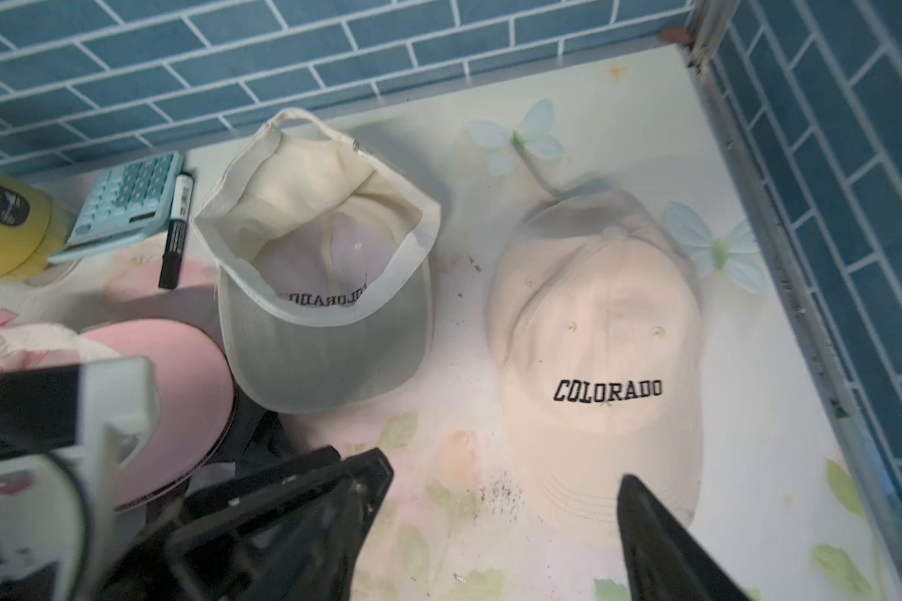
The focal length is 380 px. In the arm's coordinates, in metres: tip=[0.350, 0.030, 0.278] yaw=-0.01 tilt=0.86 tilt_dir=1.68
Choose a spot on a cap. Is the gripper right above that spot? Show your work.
Cap: pixel (598, 336)
Where the gripper would land: (520, 455)
Offset right in the picture ≈ 0.066 m
Offset up in the picture ≈ 0.083 m
Picture right, in the arm's axes = (cos(yaw), sin(yaw)) = (cos(-0.01), sin(-0.01)) = (1.000, -0.010)
Picture up, in the arm's axes = (-sin(yaw), cos(yaw)) = (0.010, 1.000)
Move = offset right · picture right + offset up · picture up = 0.066 · (1.000, -0.010) + 0.083 · (0.010, 1.000) = (0.067, 0.082) m
New position = tip + move = (0.350, 0.030) + (0.067, 0.082) = (0.417, 0.112) m
Distance to move = √(0.067² + 0.082²) = 0.106 m
Lined up (within 0.02 m)? 0.106 ≥ 0.02, so no
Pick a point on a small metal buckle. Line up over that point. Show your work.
Small metal buckle: pixel (358, 147)
Where the gripper would land: (520, 455)
Offset right in the picture ≈ -0.149 m
Offset up in the picture ≈ 0.263 m
Picture right, in the arm's axes = (cos(yaw), sin(yaw)) = (cos(-0.01), sin(-0.01)) = (1.000, -0.010)
Picture up, in the arm's axes = (-sin(yaw), cos(yaw)) = (0.010, 1.000)
Move = offset right · picture right + offset up · picture up = -0.149 · (1.000, -0.010) + 0.263 · (0.010, 1.000) = (-0.146, 0.264) m
New position = tip + move = (0.350, 0.030) + (-0.146, 0.264) = (0.204, 0.294) m
Distance to move = √((-0.146)² + 0.264²) = 0.302 m
Lined up to begin with (within 0.02 m)? 0.302 ≥ 0.02, so no
